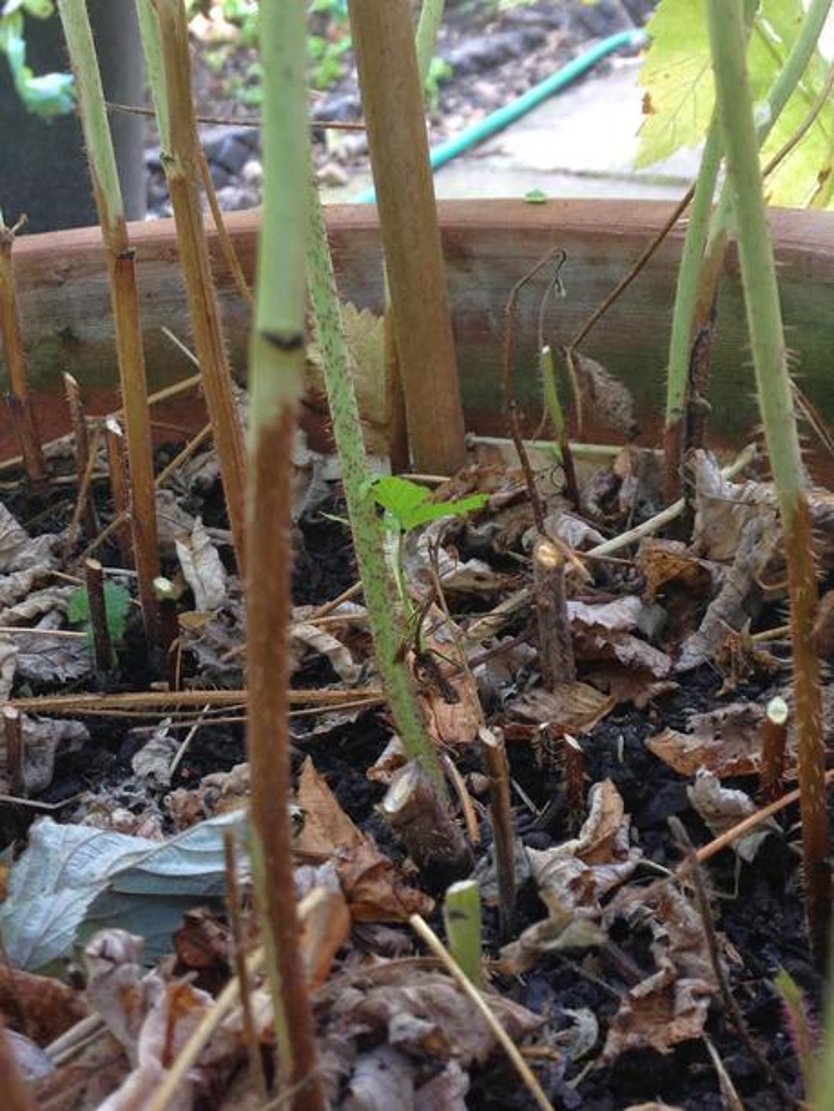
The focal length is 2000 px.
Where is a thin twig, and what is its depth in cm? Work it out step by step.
Pixel: (720, 965)
Edge pixels: (673, 816), (789, 1106)
Span in the image = √((789 - 673)² + (1106 - 816)²) = 312 px
Physical span ≈ 7.5 cm
Distance from the camera = focal length · physical span / span in the image = 2000 · 7.5 / 312 = 48.1 cm
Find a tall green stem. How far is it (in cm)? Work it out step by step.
Pixel: (363, 506)
Edge pixels: (314, 191), (439, 789)
Span in the image = √((439 - 314)² + (789 - 191)²) = 611 px
Physical span ≈ 16.7 cm
Distance from the camera = focal length · physical span / span in the image = 2000 · 16.7 / 611 = 54.7 cm
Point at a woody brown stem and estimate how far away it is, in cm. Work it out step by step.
Pixel: (501, 823)
Edge pixels: (490, 729), (508, 934)
Span in the image = √((508 - 490)² + (934 - 729)²) = 206 px
Physical span ≈ 5.4 cm
Distance from the camera = focal length · physical span / span in the image = 2000 · 5.4 / 206 = 52.4 cm
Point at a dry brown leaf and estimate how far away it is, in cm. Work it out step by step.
Pixel: (421, 1017)
Edge pixels: (329, 1010), (539, 1026)
Span in the image = √((539 - 329)² + (1026 - 1010)²) = 211 px
Physical span ≈ 5.2 cm
Distance from the camera = focal length · physical span / span in the image = 2000 · 5.2 / 211 = 49.3 cm
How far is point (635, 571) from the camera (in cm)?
71.3
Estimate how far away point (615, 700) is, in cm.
64.8
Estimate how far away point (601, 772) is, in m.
0.617
